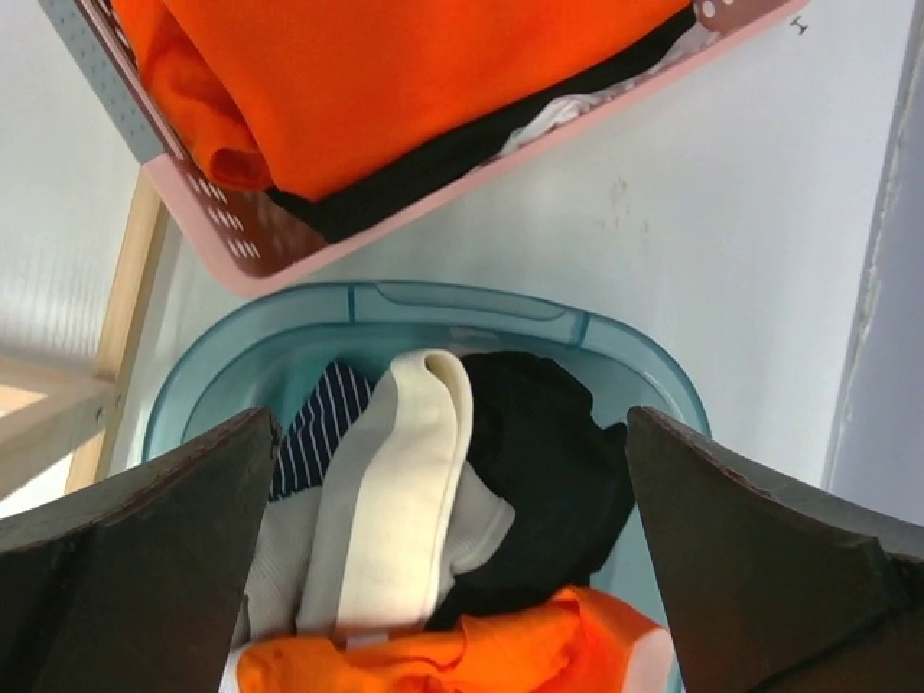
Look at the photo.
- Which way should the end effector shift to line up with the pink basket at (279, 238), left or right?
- Left
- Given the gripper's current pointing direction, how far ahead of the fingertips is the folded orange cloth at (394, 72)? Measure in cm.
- 15.8 centimeters
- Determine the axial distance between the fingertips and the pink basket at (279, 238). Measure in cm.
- 14.3 centimeters
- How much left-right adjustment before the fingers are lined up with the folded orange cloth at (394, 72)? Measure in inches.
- 0.9 inches to the left
